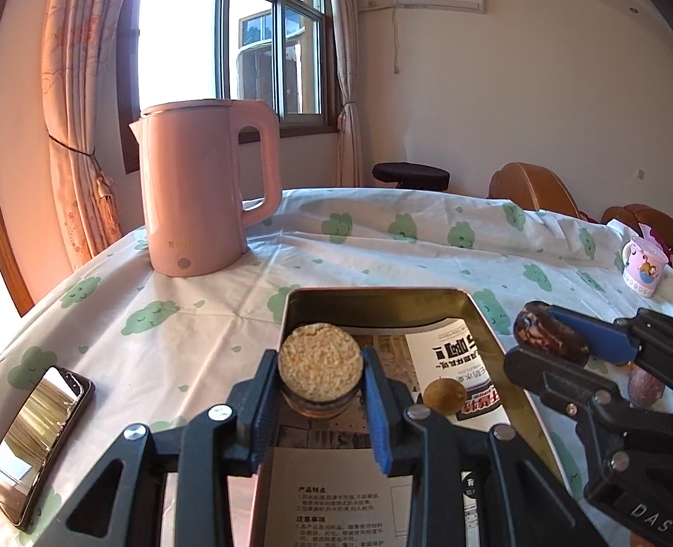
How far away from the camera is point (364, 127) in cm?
234.0

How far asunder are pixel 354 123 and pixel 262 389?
8.003ft

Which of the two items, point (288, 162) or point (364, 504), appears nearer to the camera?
point (364, 504)

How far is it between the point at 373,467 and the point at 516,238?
415 mm

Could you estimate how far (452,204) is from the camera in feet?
1.426

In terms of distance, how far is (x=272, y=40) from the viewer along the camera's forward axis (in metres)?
1.378

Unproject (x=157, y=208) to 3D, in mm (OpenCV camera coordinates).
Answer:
(-212, -80, 292)

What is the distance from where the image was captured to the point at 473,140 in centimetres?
210.6

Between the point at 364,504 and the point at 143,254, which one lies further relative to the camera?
the point at 143,254

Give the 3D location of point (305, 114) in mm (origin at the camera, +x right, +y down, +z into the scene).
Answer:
(-210, -1166, 1890)

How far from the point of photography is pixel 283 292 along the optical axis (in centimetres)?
30.1

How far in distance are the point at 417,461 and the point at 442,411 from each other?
11.5 cm

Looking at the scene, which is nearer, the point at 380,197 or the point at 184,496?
the point at 184,496

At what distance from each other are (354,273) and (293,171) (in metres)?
1.609

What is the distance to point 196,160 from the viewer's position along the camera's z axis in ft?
0.933

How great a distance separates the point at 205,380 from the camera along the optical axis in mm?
194

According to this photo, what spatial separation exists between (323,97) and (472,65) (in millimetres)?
1319

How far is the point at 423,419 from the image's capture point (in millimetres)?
74

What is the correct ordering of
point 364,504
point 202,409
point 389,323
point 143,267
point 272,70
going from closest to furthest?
point 364,504 → point 202,409 → point 389,323 → point 143,267 → point 272,70

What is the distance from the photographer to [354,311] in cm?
24.1

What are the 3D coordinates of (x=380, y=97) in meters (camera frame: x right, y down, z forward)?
(0.412, -1.567, 2.224)

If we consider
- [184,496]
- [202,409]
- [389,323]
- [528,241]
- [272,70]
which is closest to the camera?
[184,496]

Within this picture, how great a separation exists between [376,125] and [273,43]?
1.240m
